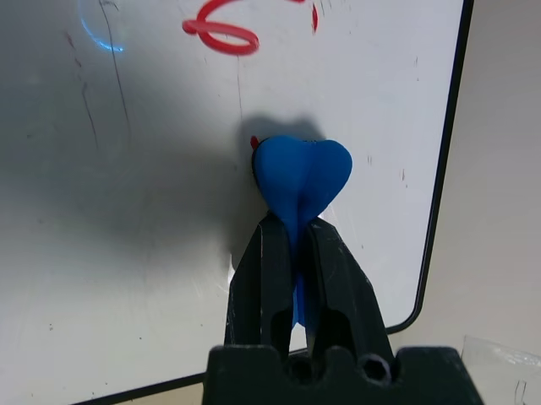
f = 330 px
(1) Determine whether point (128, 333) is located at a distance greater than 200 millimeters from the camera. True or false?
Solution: false
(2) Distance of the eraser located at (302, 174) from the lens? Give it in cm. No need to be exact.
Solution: 12 centimeters
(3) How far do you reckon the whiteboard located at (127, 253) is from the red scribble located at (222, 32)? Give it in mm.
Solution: 86 millimeters
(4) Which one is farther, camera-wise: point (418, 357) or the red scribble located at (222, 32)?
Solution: the red scribble located at (222, 32)
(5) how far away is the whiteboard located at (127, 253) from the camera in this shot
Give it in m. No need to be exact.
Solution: 0.12 meters
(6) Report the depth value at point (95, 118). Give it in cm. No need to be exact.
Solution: 11 centimeters
